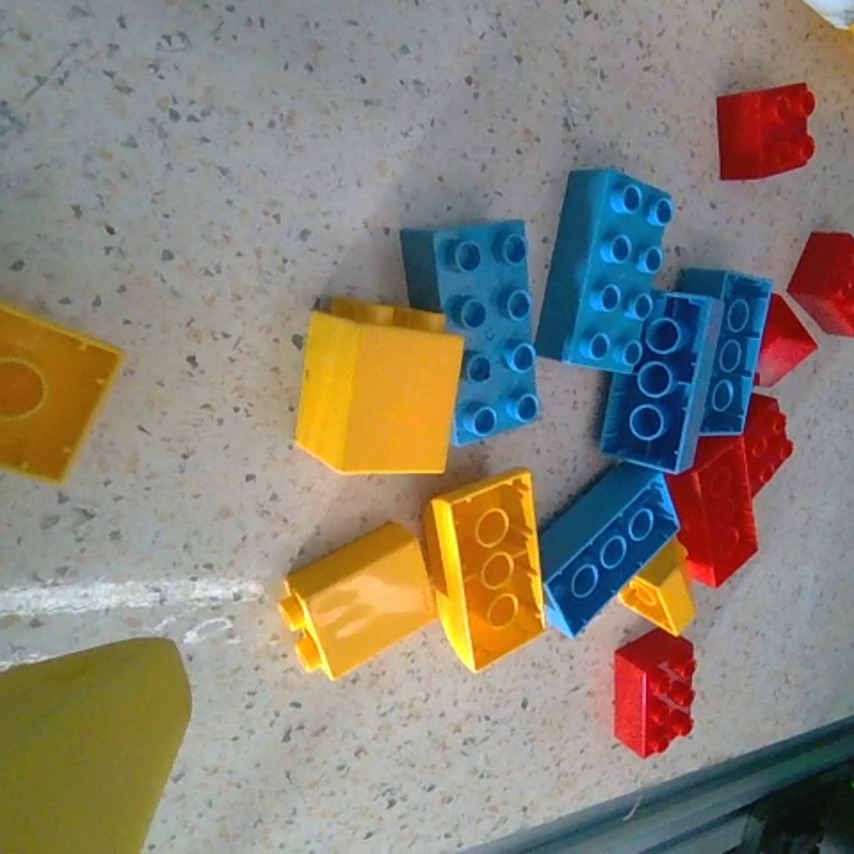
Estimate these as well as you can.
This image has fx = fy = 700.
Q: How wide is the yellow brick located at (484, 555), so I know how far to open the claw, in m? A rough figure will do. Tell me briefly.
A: That'd be about 0.04 metres.
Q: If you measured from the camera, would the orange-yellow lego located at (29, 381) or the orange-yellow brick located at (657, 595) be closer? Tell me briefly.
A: Pretty sure it's the orange-yellow lego.
